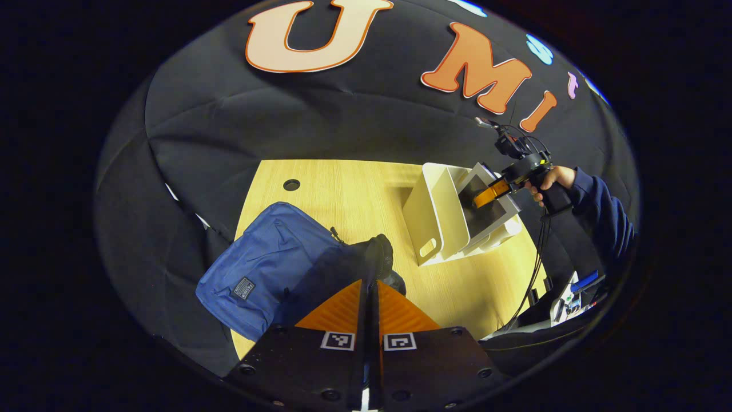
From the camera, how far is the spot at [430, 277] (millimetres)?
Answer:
470
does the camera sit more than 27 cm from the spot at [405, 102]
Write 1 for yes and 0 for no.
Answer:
1
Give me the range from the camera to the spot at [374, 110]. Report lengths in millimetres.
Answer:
463
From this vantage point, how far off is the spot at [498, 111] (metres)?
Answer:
0.433
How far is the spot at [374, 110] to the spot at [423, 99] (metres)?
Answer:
0.151
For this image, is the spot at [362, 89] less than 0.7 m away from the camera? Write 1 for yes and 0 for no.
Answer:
1
